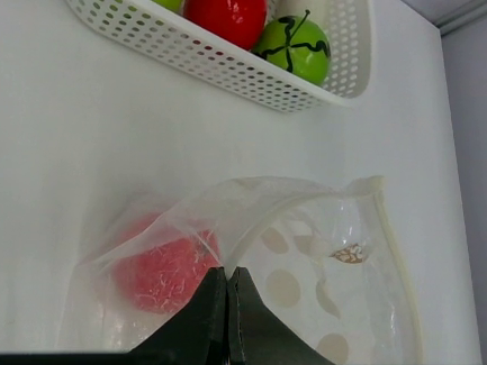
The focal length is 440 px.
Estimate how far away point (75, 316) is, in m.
0.33
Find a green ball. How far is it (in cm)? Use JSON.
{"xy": [292, 43], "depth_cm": 41.9}
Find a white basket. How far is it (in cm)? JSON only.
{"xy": [108, 6], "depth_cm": 33.2}
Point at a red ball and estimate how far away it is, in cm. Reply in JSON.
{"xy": [225, 2], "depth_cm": 39.2}
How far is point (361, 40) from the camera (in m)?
0.50
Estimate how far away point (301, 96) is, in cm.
43.6
